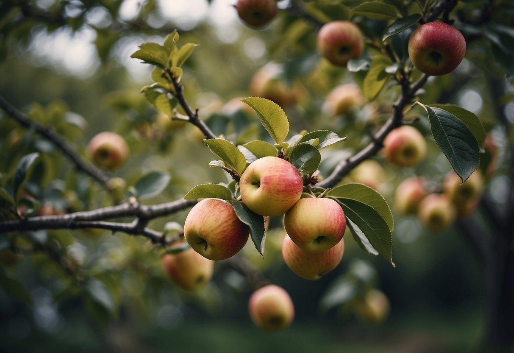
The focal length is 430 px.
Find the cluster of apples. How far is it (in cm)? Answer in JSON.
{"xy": [440, 202], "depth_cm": 84.9}
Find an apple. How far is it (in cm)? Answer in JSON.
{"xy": [215, 229], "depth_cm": 42.6}
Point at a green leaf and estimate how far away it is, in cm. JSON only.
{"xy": [454, 141], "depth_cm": 46.3}
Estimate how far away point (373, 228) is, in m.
0.440
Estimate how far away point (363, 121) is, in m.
0.796
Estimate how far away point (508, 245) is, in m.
1.055
